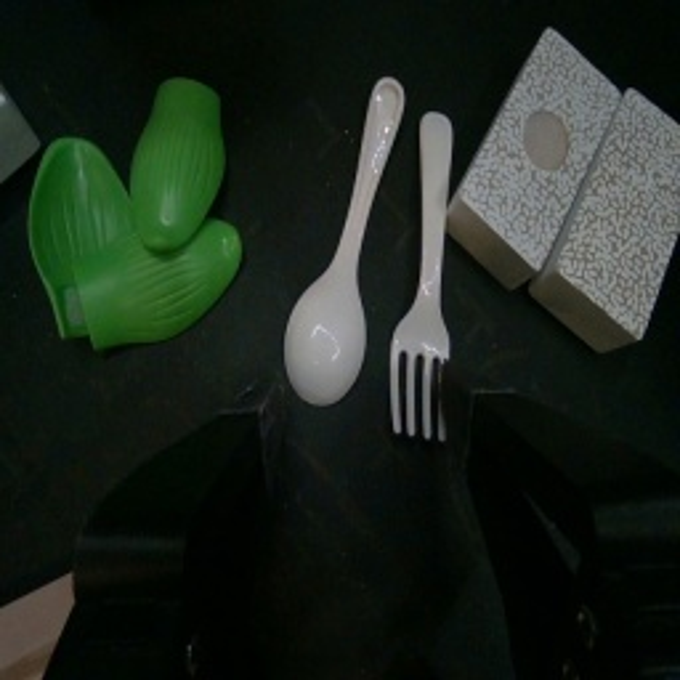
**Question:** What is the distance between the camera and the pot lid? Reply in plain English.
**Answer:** I don't see the pot lid anywhere in the frame.

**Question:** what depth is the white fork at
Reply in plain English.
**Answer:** Close to 16.1 centimetres.

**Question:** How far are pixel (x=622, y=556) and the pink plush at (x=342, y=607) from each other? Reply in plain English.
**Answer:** I can't find the pink plush in this picture.

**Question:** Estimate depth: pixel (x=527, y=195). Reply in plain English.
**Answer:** Depth: 15.5 centimetres.

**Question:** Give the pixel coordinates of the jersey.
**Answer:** No jersey in view, so I can't say.

